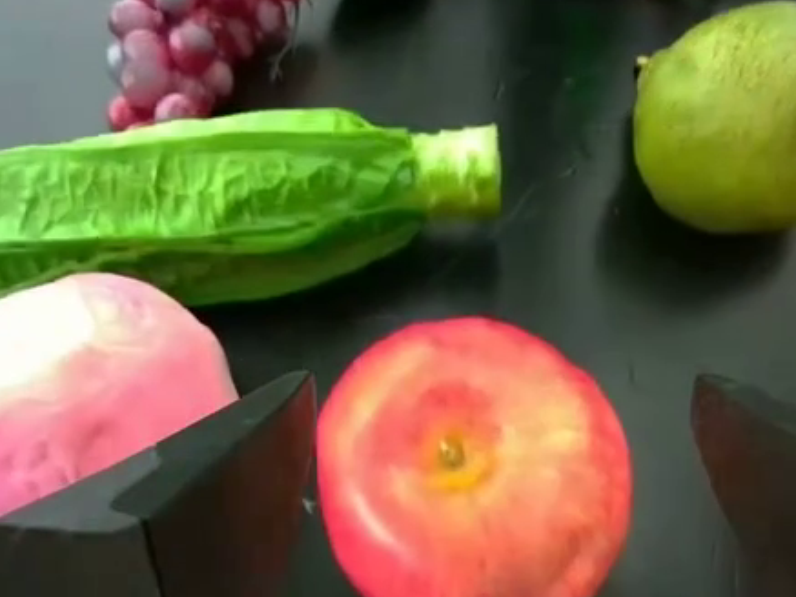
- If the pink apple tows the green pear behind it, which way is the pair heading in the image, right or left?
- left
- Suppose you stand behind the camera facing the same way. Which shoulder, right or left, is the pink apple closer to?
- left
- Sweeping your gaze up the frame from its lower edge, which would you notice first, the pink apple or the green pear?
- the pink apple
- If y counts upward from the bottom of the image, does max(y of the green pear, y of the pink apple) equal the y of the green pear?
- yes
